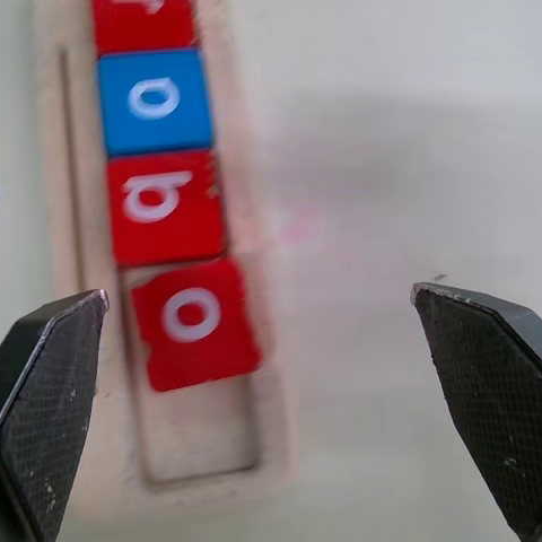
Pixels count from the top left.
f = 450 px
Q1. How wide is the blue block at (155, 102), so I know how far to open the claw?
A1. About 0.030 m.

